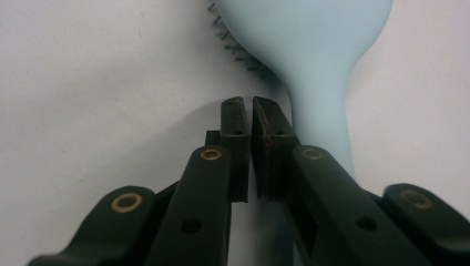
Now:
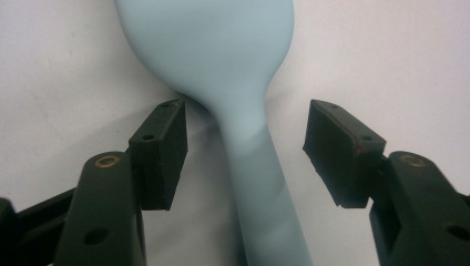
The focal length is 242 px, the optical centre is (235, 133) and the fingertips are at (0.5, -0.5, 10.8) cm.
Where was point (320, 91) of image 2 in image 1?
[399, 84]
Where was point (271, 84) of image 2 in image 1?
[355, 68]
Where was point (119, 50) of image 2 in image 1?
[188, 31]
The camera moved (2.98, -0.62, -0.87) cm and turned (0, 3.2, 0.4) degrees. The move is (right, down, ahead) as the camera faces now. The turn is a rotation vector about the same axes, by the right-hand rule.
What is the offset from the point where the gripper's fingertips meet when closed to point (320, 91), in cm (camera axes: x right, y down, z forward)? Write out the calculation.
Same point in image 1: (399, 84)
Lens distortion: small
Corrected for the turn = (399, 84) rotated by (0, -3.2, -0.4) degrees = (380, 85)
Shift in x = 380 - 320 = 60 px
Pixels from centre = 380 - 235 = 145 px
Depth = (focal length * move right - pixels from centre * move ahead) / shift = (242 * 2.98 - 145 * (-0.87)) / 60 = (721.16 - (-126.15)) / 60 = 847.31 / 60 = 14.1 cm
Right of the camera = (x - centre x) * depth / focal length = (320 - 235) * 14.1 / 242 = 5.0 cm
Down from the camera = (y - centre y) * depth / focal length = (91 - 133) * 14.1 / 242 = -2.4 cm
Offset = (right, down, depth) - fingertips = (5.0, -2.4, 14.1) - (0.5, -0.5, 10.8) = (4.5, -1.9, 3.3) cm
Between the fingers? no
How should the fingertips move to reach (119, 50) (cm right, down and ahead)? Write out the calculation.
Same point in image 1: (188, 31)
Lens distortion: small
Corrected for the turn = (188, 31) rotated by (0, -3.2, -0.4) degrees = (173, 30)
Shift in x = 173 - 119 = 54 px
Pixels from centre = 173 - 235 = -62 px
Depth = (focal length * move right - pixels from centre * move ahead) / shift = (242 * 2.98 - (-62) * (-0.87)) / 54 = (721.16 - 53.94) / 54 = 667.22 / 54 = 12.4 cm
Right of the camera = (x - centre x) * depth / focal length = (119 - 235) * 12.4 / 242 = -5.9 cm
Down from the camera = (y - centre y) * depth / focal length = (50 - 133) * 12.4 / 242 = -4.3 cm
Offset = (right, down, depth) - fingertips = (-5.9, -4.3, 12.4) - (0.5, -0.5, 10.8) = (-6.4, -3.8, 1.6) cm
Between the fingers? no
